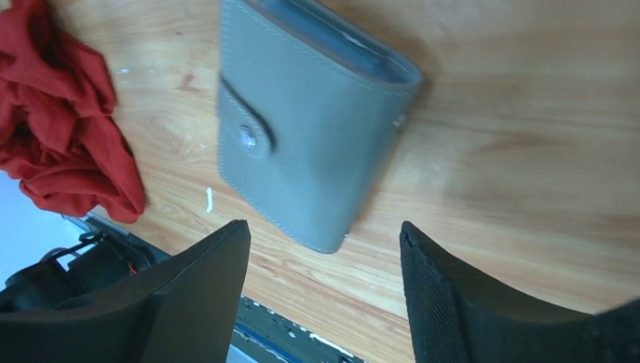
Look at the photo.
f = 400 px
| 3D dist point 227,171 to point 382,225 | 8.1 cm. |
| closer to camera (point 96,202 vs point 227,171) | Point 227,171. |
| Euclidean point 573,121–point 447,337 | 7.2 cm. |
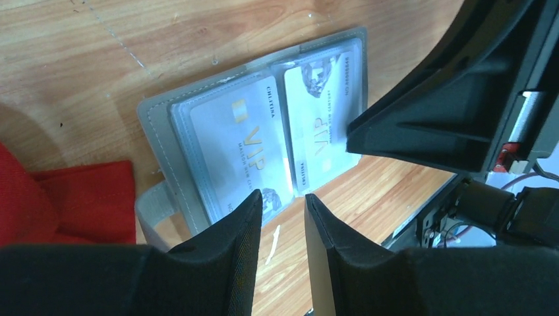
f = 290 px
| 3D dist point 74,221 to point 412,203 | 33.9 cm. |
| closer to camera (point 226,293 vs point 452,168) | Point 226,293. |
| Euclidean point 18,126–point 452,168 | 21.3 cm. |
